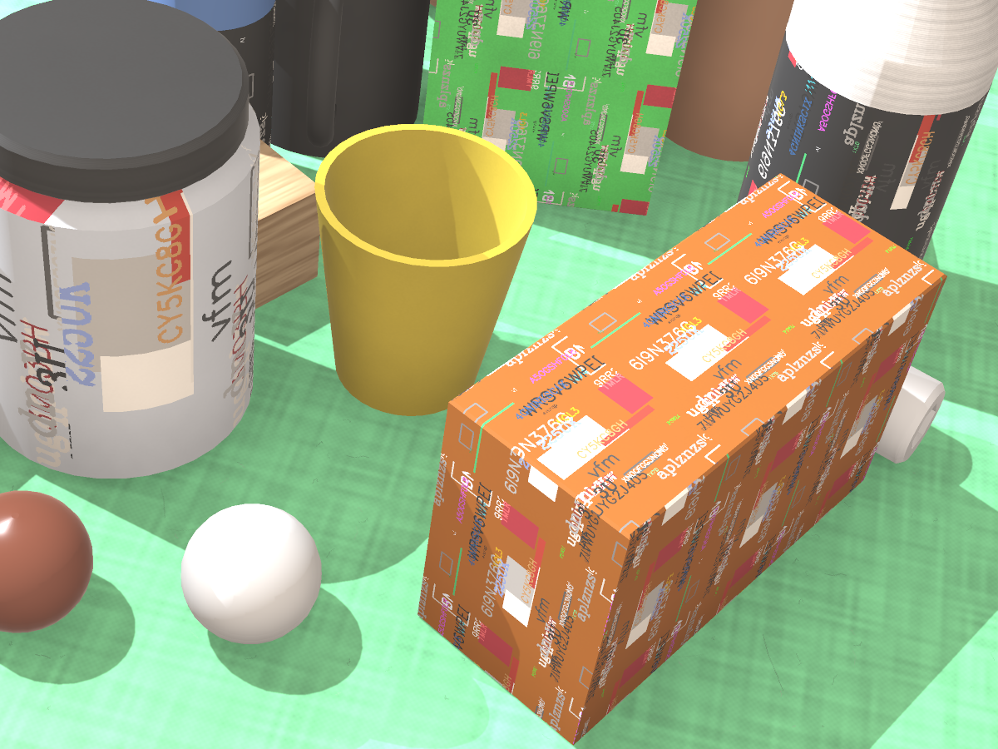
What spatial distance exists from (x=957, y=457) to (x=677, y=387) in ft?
0.554

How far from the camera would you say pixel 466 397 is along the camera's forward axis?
449 millimetres

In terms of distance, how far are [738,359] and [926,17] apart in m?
0.133

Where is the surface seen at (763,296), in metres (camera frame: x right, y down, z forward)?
(0.076, -0.022, 0.491)

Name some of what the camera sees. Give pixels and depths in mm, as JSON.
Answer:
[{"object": "mug", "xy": [363, 69], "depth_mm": 635}]

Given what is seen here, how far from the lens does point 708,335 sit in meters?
0.477

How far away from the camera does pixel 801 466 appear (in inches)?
19.86

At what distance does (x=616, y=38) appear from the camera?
1.976 feet

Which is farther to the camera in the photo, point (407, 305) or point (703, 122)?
point (703, 122)

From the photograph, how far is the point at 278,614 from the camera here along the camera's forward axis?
0.477 metres

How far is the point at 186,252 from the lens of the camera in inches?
18.70

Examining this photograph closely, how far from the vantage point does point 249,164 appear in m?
0.484

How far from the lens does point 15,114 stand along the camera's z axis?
0.456m

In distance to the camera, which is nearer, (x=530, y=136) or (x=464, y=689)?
(x=464, y=689)

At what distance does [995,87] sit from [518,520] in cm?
40.1

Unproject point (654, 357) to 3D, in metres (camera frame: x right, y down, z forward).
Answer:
(0.042, -0.005, 0.468)

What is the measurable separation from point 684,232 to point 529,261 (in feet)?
0.213

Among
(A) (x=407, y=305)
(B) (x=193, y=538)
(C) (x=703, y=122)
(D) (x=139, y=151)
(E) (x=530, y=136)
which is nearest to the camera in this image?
(D) (x=139, y=151)
